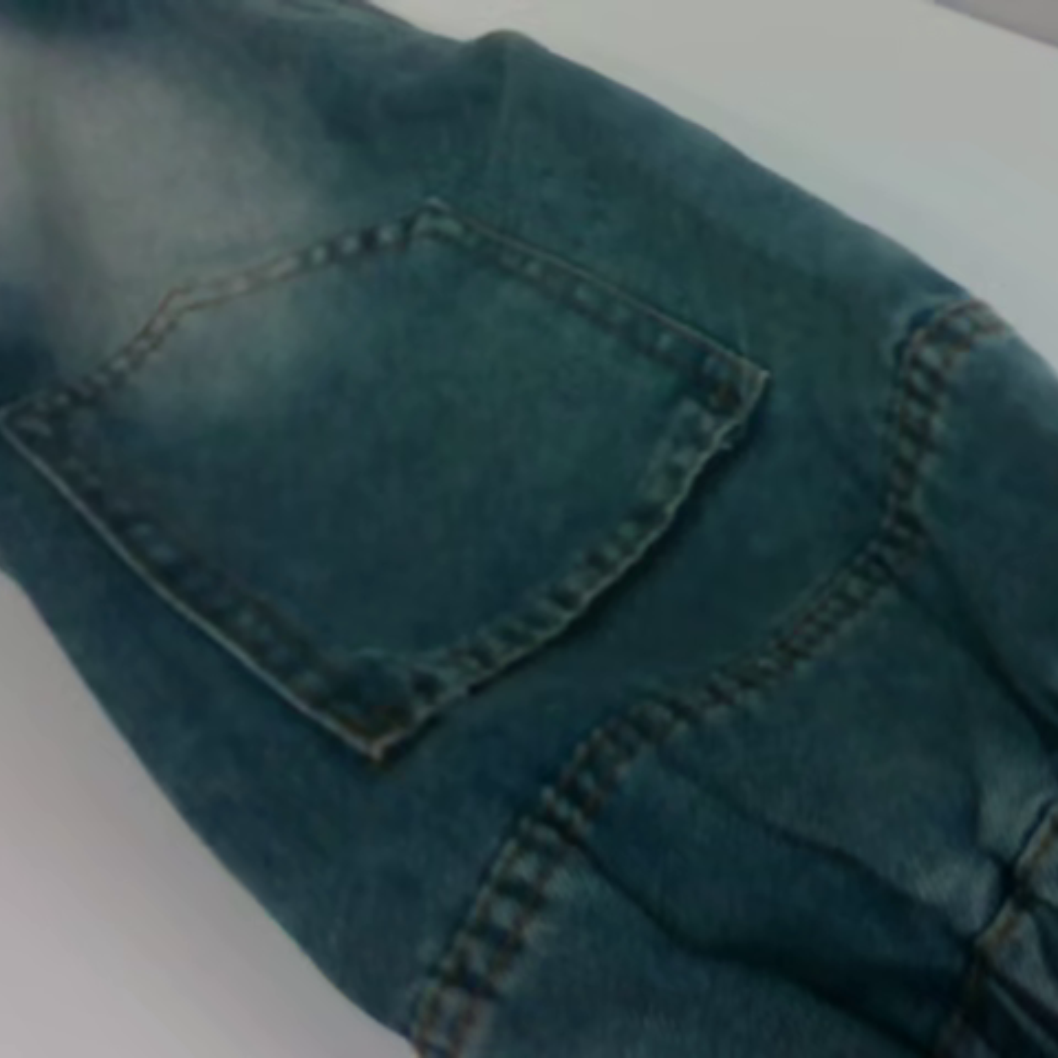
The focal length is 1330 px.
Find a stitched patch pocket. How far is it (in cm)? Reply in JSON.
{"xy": [382, 450], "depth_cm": 29.1}
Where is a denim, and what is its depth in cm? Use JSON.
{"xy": [660, 640], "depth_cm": 26.3}
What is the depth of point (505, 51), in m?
0.328
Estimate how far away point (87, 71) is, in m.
0.351
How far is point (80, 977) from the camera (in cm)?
24.6
